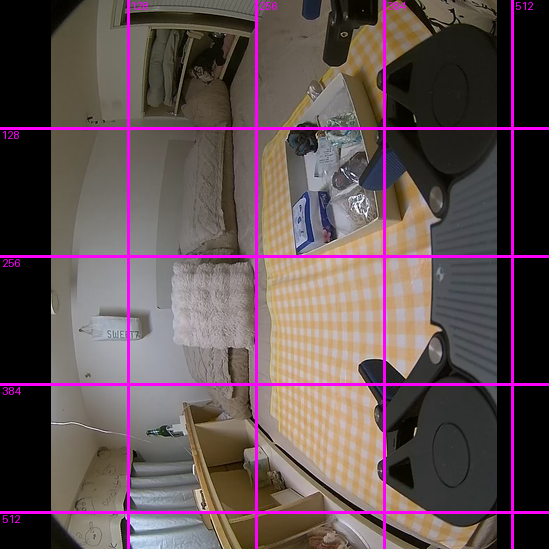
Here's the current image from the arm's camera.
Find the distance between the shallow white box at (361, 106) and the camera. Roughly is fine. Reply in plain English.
Depth: 36 centimeters.
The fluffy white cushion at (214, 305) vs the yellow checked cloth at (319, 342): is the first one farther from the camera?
Yes.
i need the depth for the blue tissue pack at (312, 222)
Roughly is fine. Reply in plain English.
Close to 50 centimeters.
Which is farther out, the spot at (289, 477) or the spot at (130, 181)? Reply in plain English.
The spot at (130, 181), I'd say.
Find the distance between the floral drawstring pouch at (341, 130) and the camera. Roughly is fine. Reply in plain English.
40 centimeters from the camera.
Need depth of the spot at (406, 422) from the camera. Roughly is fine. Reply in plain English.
Looks like 8 centimeters.
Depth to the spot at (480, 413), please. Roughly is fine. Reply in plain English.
Its depth is about 4 centimeters.
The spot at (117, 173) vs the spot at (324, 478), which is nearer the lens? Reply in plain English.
The spot at (324, 478) is closest.
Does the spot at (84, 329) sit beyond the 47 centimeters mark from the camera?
Yes.
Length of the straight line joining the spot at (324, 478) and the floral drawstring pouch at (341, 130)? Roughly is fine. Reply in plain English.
I'd say 80 centimeters.
